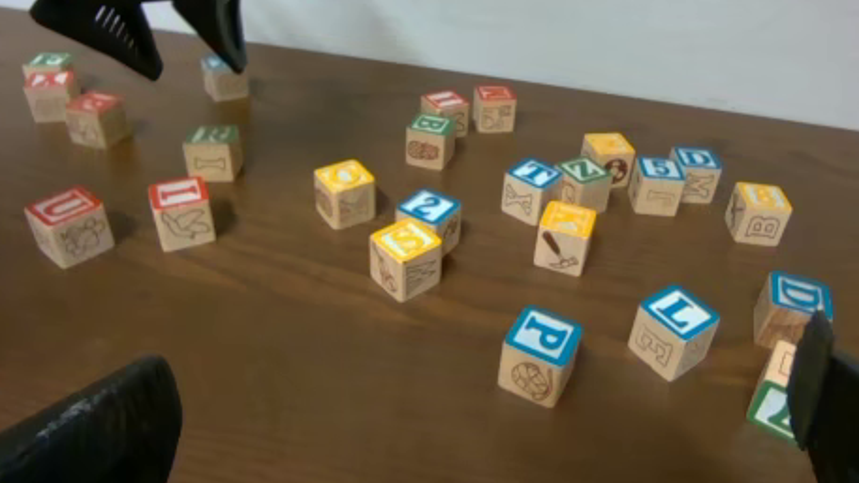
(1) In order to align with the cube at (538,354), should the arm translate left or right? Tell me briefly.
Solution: My answer: right.
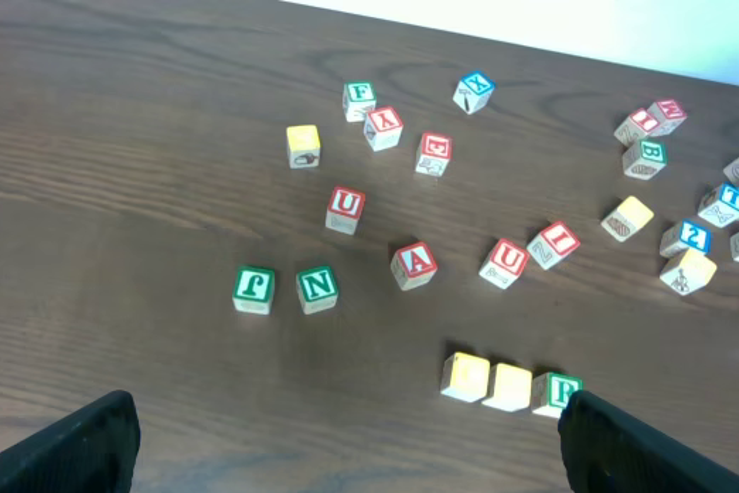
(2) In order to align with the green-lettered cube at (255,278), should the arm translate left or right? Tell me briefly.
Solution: My answer: left.
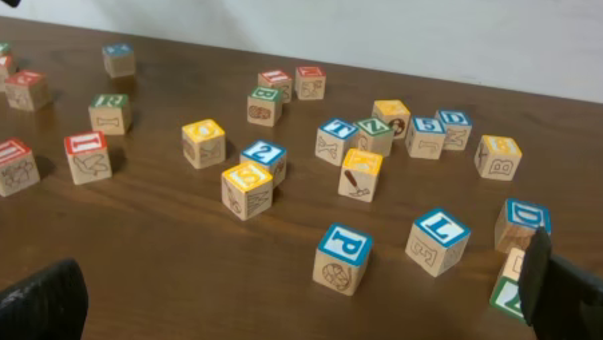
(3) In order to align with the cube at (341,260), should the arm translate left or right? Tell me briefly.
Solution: My answer: right.
